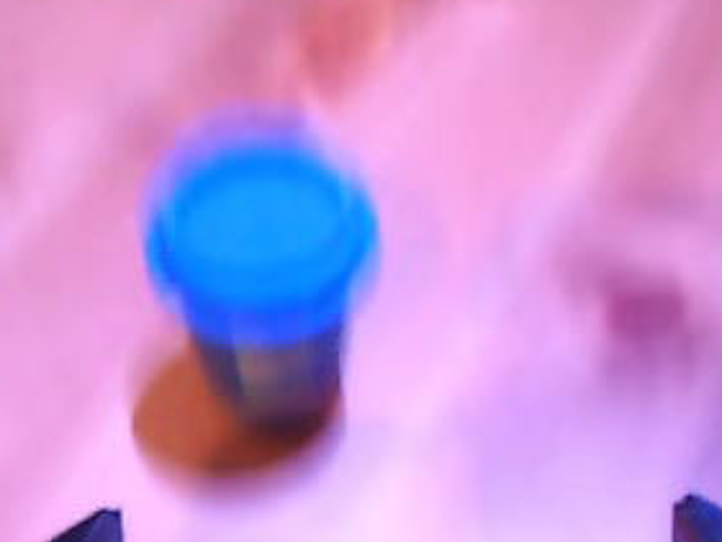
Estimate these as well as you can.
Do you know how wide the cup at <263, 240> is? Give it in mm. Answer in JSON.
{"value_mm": 33}
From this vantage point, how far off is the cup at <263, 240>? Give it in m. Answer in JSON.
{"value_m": 0.173}
